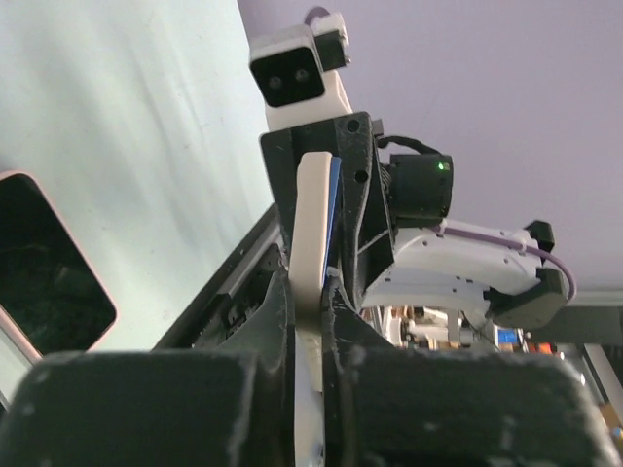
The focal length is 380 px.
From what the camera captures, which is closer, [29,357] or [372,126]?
[372,126]

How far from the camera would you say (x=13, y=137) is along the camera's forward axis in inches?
10.99

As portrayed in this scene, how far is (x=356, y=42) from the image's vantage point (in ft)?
2.212

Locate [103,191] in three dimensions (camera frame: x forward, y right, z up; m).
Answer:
(0.351, -0.196, 0.042)

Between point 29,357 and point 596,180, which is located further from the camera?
point 596,180

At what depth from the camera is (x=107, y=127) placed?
359 millimetres

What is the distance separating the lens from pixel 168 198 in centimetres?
43.4

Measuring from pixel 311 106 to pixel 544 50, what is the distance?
1.844ft

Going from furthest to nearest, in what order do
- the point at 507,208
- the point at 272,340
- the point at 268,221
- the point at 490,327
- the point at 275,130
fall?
the point at 490,327 → the point at 507,208 → the point at 268,221 → the point at 275,130 → the point at 272,340

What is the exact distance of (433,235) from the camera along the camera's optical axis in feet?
1.281

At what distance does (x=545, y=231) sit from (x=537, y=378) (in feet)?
1.506

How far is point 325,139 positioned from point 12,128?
0.771 feet

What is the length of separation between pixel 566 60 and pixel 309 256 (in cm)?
69.7

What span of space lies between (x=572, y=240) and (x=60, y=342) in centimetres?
85.7

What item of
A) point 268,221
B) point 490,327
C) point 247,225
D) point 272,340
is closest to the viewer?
point 272,340

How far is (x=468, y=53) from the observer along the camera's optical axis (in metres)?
0.640

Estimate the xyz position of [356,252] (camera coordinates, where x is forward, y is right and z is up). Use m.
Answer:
(0.208, 0.023, -0.009)

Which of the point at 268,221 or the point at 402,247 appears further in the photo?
the point at 268,221

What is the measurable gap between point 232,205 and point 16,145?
304mm

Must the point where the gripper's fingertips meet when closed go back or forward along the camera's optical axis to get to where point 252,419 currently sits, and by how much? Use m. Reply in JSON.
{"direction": "back", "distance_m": 0.110}

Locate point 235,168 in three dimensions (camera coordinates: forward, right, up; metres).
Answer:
(0.578, -0.122, 0.103)

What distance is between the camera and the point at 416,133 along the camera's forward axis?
73.0 cm

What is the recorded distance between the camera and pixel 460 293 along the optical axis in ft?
1.555

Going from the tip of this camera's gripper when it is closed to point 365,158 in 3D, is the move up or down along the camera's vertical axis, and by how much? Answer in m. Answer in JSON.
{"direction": "up", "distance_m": 0.064}

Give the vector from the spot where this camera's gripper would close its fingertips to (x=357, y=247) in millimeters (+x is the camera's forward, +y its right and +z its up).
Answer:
(61, 26, 12)

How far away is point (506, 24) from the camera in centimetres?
60.6

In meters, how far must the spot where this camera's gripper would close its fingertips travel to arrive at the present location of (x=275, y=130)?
0.143
